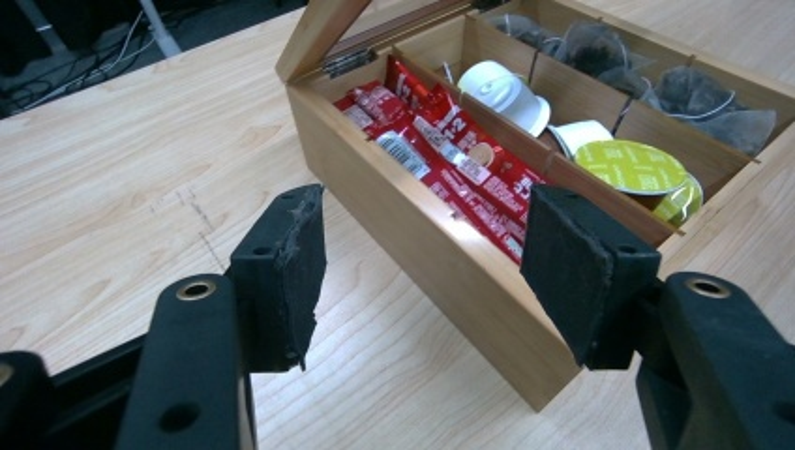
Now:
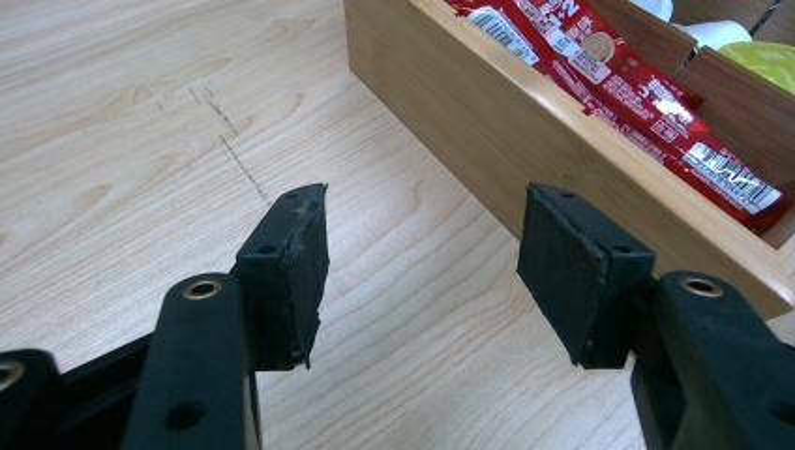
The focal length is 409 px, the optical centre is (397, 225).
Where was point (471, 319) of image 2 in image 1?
[396, 379]
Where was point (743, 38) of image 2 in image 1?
[602, 136]
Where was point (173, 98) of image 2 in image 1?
[163, 202]
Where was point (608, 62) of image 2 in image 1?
[489, 166]
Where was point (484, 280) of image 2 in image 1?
[408, 344]
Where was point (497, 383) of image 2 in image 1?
[414, 432]
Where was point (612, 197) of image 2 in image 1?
[477, 280]
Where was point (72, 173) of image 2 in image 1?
[79, 271]
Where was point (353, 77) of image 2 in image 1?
[310, 174]
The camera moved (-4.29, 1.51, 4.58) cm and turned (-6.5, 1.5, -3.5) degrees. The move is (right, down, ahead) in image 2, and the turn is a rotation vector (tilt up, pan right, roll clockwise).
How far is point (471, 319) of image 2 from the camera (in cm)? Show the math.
In image 1: (396, 379)
Lens distortion: small
Corrected for the turn = (396, 379) rotated by (6.5, -1.5, 3.5) degrees = (378, 327)
Disparity in x = 378 - 471 = -93 px
Pixels from centre = 378 - 397 = -19 px
Depth = (focal length * move right - pixels from centre * move ahead) / disparity = (409 * (-4.29) - (-19) * 4.58) / (-93) = (-1754.61 - (-87.02)) / (-93) = -1667.59 / (-93) = 17.9 cm
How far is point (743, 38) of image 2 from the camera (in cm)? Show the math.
In image 1: (602, 136)
Lens distortion: small
Corrected for the turn = (602, 136) rotated by (6.5, -1.5, 3.5) degrees = (601, 100)
Disparity in x = 601 - 743 = -142 px
Pixels from centre = 601 - 397 = 204 px
Depth = (focal length * move right - pixels from centre * move ahead) / disparity = (409 * (-4.29) - 204 * 4.58) / (-142) = (-1754.61 - 934.32) / (-142) = -2688.93 / (-142) = 18.9 cm
